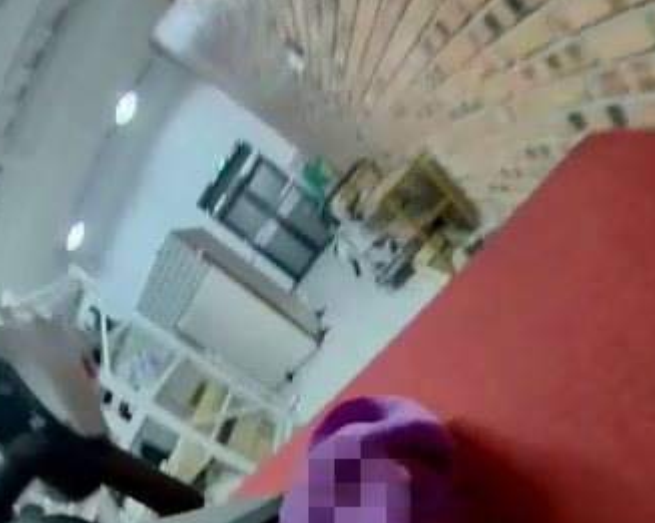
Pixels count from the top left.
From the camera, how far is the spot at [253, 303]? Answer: ~278.5cm
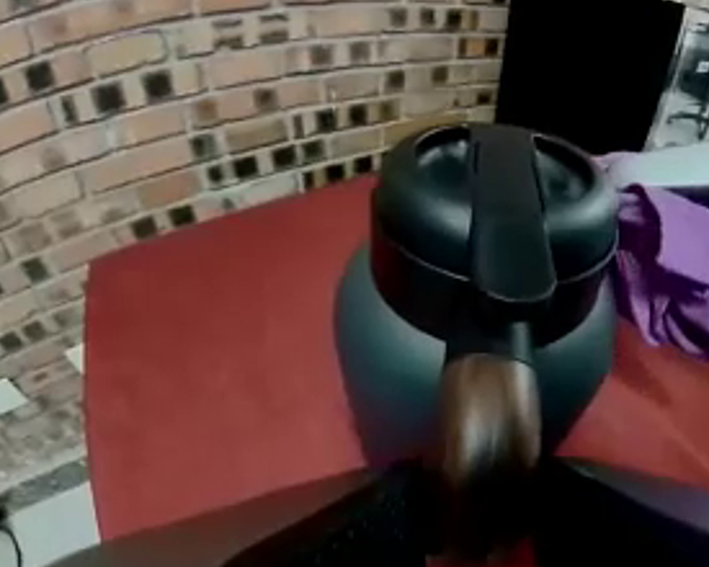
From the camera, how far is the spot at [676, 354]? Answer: ~28.8cm
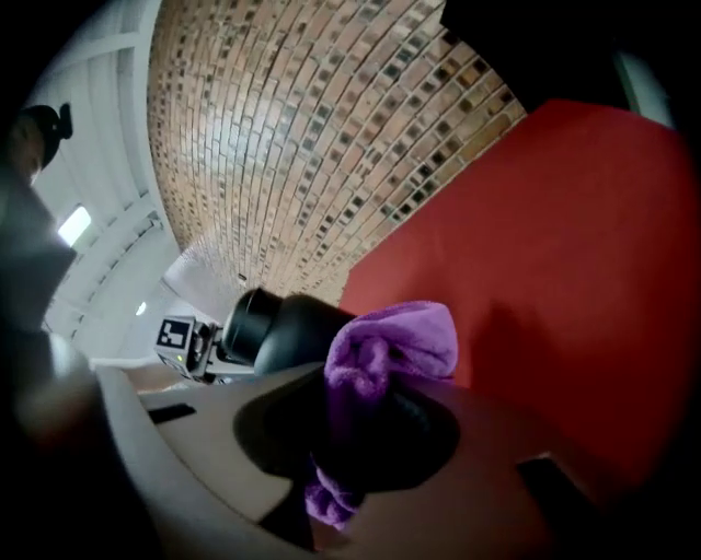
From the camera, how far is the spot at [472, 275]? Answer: ~18.6cm
